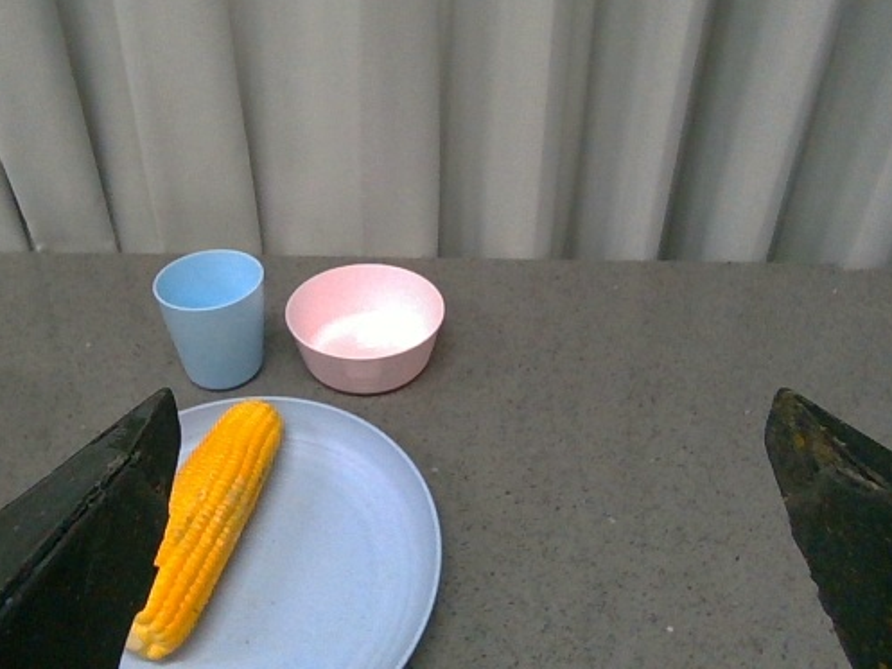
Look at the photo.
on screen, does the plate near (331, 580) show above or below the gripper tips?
below
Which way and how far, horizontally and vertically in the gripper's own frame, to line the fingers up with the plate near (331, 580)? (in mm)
left 47 mm / down 283 mm
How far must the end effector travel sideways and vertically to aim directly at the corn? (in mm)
left 110 mm / down 242 mm
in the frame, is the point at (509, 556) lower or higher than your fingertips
lower
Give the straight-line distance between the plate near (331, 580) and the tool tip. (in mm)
333 mm
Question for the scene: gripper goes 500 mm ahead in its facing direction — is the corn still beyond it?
no
